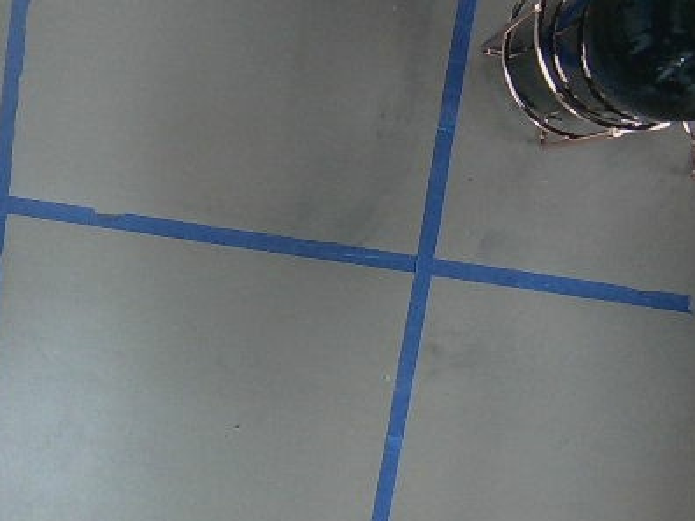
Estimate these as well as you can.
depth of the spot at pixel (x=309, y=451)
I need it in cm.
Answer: 47.2 centimeters.
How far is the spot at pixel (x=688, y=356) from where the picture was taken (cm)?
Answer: I'd say 47.6 centimeters.
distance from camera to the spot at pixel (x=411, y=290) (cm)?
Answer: It's 46.7 centimeters away.
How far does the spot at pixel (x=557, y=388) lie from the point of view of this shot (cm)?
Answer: 47.5 centimeters from the camera.
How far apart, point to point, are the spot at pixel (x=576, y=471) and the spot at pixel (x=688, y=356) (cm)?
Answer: It's about 9.2 centimeters.
